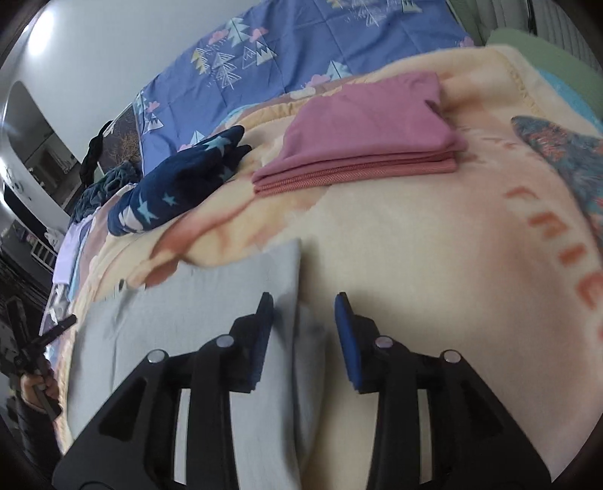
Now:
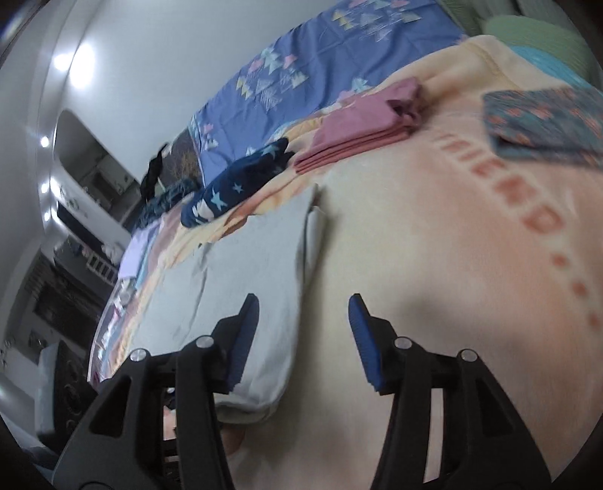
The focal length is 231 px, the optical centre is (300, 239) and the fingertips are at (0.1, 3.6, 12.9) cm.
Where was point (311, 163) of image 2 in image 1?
[284, 181]
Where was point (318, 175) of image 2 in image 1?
[298, 210]
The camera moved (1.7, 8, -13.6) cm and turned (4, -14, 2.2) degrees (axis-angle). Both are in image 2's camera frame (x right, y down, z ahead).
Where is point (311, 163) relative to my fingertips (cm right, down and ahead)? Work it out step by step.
In image 1: (284, 181)
Lens distortion: too large to triangulate
Depth: about 34.7 cm
Right of the camera: about 1.6 cm
Down from the camera: about -11.9 cm
From the fingertips = (right, down, depth) - fingertips = (1.6, -11.9, 34.7) - (0.1, 3.6, 12.9) = (1.5, -15.5, 21.8) cm
Between the fingers? no
